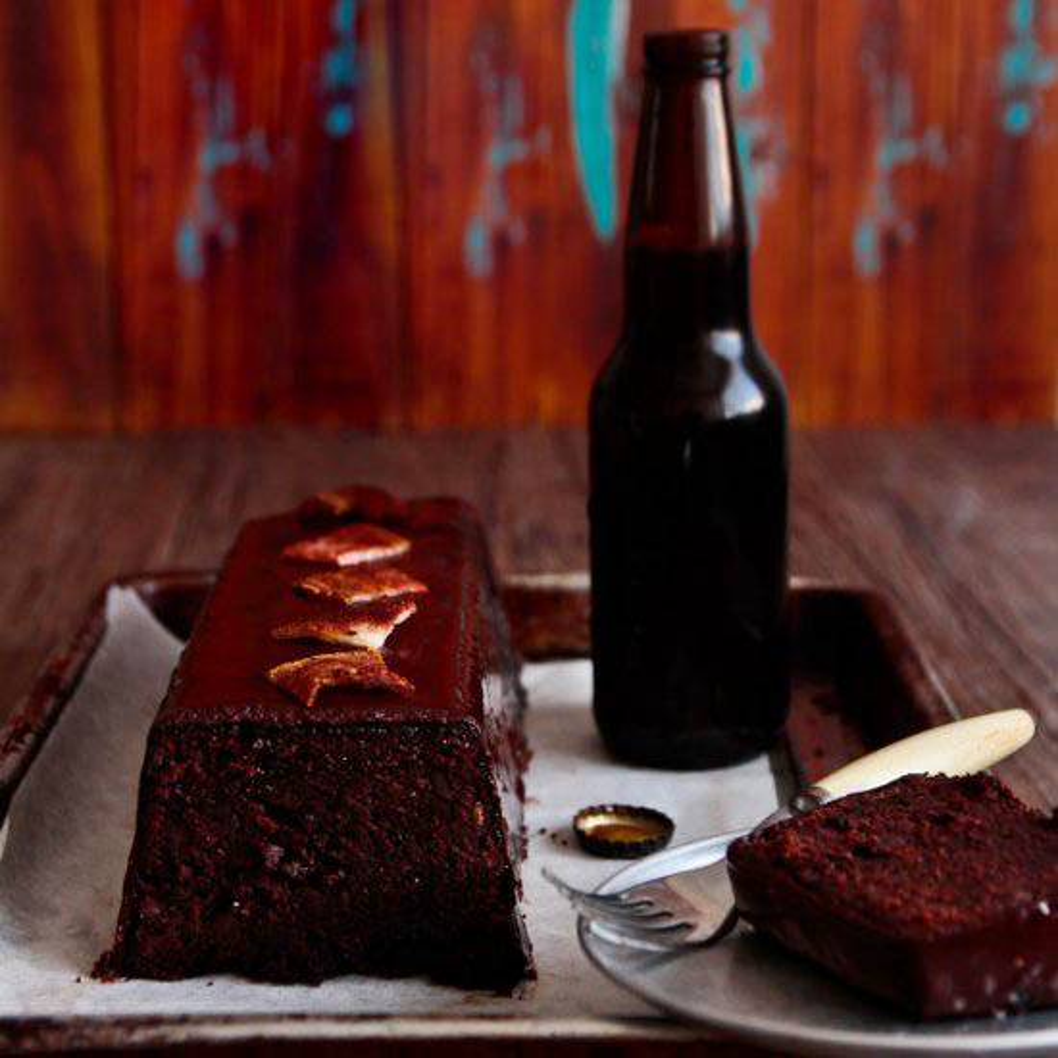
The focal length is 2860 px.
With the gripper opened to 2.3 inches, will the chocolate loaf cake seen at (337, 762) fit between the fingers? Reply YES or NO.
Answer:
NO
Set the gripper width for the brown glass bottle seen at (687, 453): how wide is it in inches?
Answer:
2.4 inches
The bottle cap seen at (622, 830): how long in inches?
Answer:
1.2 inches
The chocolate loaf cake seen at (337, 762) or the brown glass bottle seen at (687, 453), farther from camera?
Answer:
the brown glass bottle
